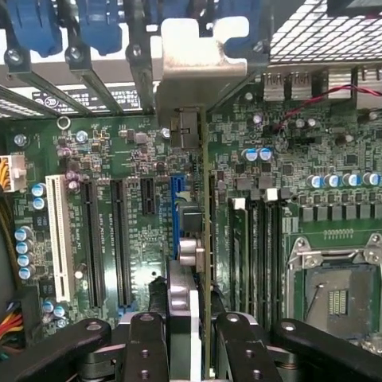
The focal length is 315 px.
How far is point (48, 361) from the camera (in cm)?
8.1
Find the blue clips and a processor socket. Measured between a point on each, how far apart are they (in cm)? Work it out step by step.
Blue clips: pixel (32, 27), depth ≈ 9.0 cm
Processor socket: pixel (334, 291), depth ≈ 22.9 cm
Gap in the image plane ≈ 20.2 cm
Depth gap = 22.9 − 9.0 = 13.9 cm
Total distance = √(gap in the image plane² + depth gap²) = √(20.2² + 13.9²) = 24.5 cm
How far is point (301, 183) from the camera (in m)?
0.22
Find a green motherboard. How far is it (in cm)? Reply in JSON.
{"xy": [144, 159], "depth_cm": 21.6}
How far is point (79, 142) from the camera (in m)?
0.21
